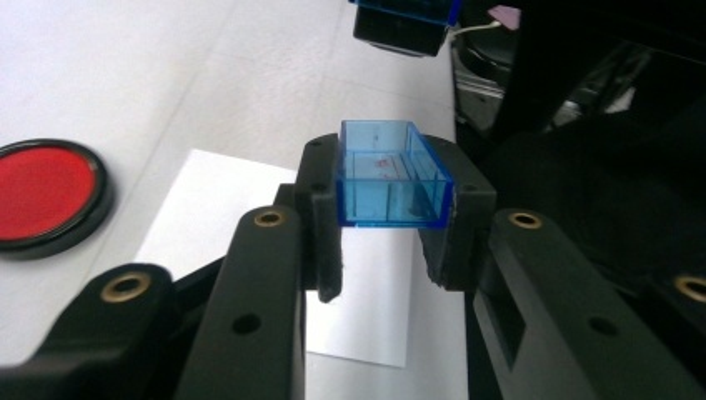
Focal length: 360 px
Of the spot at (20, 199) and the spot at (57, 105), which is a longer way from the camera? the spot at (57, 105)
When you look at this picture and think about how far things are from the camera, which would you say is nearer, the spot at (155, 227) or the spot at (300, 207)? the spot at (300, 207)
How far back from the lens is the spot at (52, 94)? 0.233 metres
The spot at (422, 325) — depth? 0.197 metres
